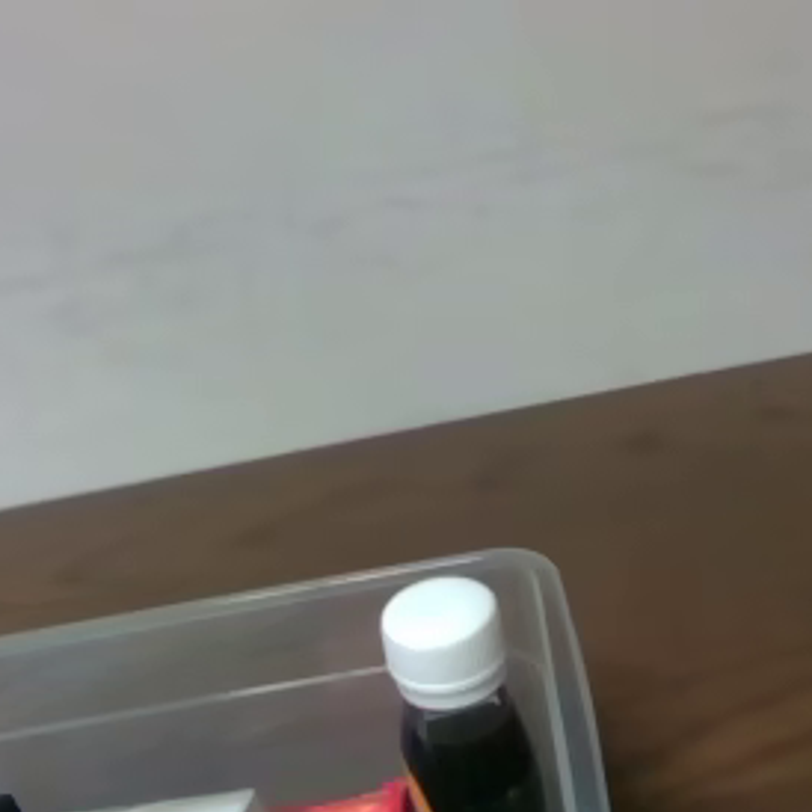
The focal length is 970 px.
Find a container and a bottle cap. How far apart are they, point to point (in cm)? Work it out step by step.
Container: at (220, 694), depth ≈ 29.0 cm
Bottle cap: at (443, 641), depth ≈ 21.8 cm
Gap across the image ≈ 7.6 cm
Depth gap = 29.0 − 21.8 = 7.2 cm
Distance = √(gap across the image² + depth gap²) = √(7.6² + 7.2²) = 10.5 cm
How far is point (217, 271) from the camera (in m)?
0.564
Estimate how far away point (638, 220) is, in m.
0.561
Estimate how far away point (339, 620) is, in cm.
27.8
